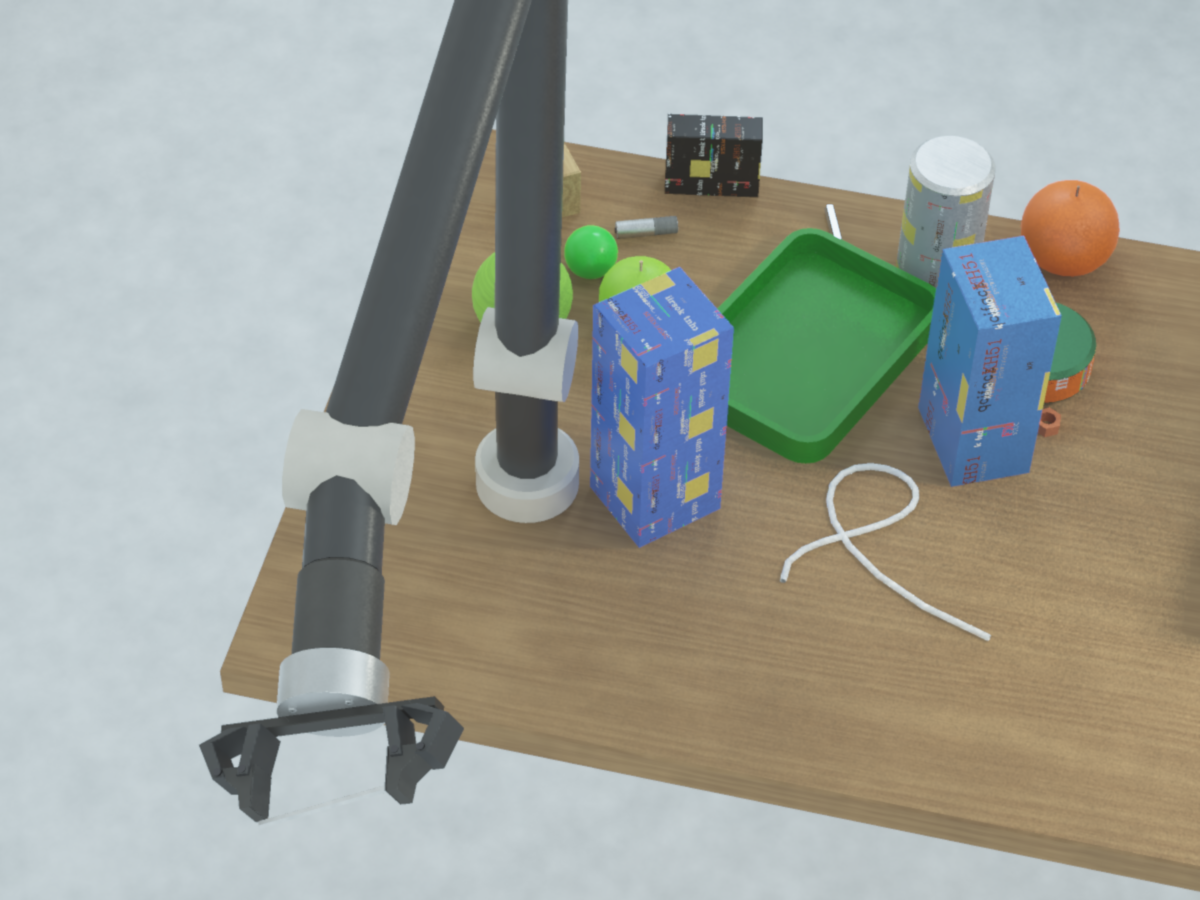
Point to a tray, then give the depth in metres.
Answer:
(819, 342), 2.171 metres

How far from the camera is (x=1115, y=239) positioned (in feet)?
7.194

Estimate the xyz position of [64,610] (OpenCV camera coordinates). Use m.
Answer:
(-0.564, 0.169, 2.910)

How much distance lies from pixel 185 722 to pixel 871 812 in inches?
43.24

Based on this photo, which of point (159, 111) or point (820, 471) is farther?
point (159, 111)

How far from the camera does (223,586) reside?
2933mm

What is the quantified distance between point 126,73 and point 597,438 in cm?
161.6

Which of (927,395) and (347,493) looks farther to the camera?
(927,395)

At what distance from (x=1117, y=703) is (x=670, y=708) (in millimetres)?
317

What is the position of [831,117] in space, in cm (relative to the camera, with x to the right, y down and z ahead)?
(28.7, -41.2, 341.8)

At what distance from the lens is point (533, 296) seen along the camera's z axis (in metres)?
1.897

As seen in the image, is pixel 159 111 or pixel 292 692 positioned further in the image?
pixel 159 111

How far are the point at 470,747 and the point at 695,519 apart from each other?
81.6 cm

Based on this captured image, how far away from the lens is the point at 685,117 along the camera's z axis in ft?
7.364

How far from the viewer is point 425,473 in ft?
6.832

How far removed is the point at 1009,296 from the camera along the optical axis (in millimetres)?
1968

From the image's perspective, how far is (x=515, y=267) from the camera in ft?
6.169

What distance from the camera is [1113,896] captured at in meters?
2.701
